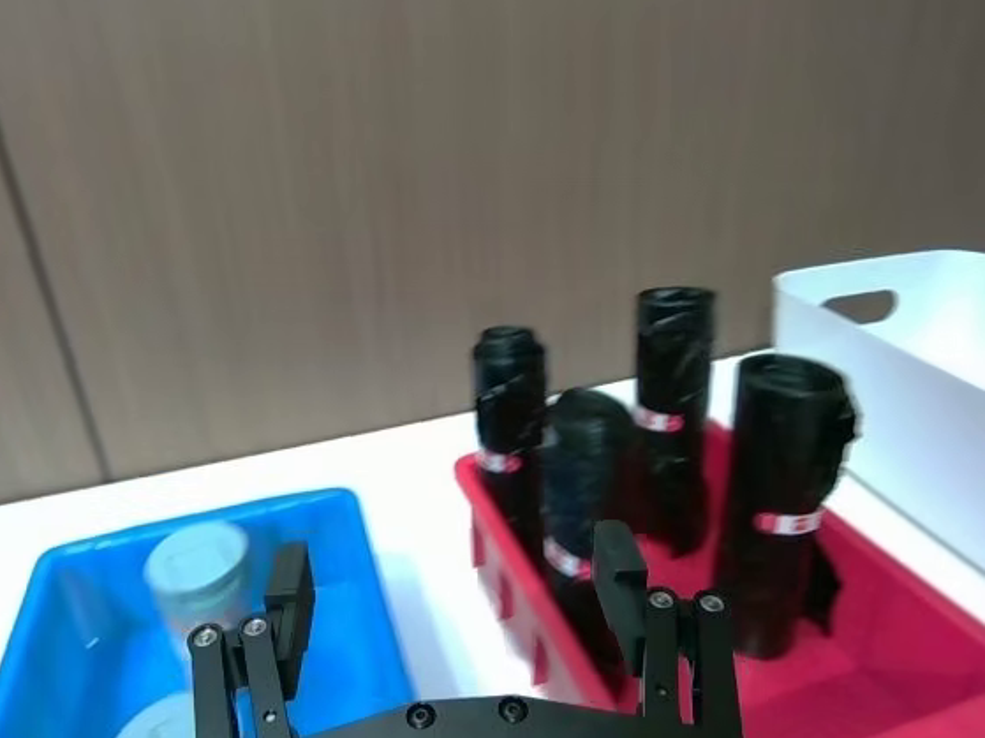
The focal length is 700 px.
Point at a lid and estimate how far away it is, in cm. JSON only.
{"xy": [196, 560], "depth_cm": 34.2}
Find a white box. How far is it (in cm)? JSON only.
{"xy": [911, 363], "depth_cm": 42.5}
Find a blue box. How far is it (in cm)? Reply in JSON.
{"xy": [90, 661], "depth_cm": 38.4}
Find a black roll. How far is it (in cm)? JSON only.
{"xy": [795, 416], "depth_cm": 30.6}
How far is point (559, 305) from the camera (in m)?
0.611
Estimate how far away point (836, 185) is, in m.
0.640
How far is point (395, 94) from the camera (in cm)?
50.6
